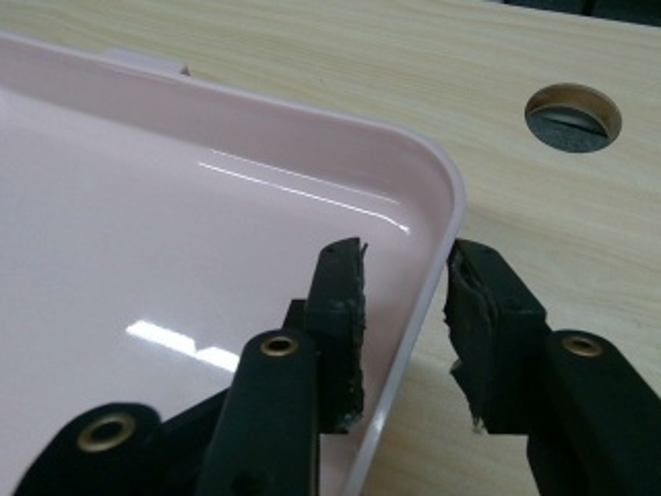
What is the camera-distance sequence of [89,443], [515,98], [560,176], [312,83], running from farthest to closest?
[312,83]
[515,98]
[560,176]
[89,443]

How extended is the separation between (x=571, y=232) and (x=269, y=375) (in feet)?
0.605

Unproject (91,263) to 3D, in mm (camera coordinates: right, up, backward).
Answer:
(-89, -6, -176)

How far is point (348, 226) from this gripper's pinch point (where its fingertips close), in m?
0.061

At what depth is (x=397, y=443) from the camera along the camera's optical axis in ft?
0.569

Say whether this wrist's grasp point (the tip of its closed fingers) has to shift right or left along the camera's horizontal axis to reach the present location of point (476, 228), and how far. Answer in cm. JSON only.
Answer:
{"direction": "right", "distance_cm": 5.2}

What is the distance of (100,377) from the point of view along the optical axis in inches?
5.82

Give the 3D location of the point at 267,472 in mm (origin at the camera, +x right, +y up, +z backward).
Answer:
(-7, -24, -49)

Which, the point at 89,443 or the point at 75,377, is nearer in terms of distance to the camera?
the point at 89,443

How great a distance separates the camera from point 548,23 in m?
0.268

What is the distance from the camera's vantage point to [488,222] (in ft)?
0.693

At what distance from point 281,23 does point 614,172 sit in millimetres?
227

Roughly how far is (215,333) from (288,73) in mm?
187

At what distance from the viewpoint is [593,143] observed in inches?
8.95

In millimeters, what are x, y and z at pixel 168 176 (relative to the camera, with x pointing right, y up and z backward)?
(-65, 29, -187)

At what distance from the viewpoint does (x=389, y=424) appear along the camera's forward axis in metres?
0.177

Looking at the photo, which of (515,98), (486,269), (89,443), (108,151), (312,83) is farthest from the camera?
(312,83)

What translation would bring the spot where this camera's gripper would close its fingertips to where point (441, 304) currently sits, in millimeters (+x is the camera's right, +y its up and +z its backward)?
(31, -19, -85)

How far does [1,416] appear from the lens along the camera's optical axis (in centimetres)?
13.9

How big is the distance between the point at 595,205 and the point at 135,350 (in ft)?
0.677

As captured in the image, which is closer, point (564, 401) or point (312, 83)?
point (564, 401)

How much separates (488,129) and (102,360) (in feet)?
0.681

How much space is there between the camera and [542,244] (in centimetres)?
20.1

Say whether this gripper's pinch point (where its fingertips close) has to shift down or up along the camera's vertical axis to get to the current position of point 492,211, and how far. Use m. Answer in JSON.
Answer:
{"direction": "up", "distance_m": 0.024}

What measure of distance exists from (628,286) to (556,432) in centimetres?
15.7

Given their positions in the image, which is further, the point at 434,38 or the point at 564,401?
the point at 434,38

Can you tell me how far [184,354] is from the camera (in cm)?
15.1
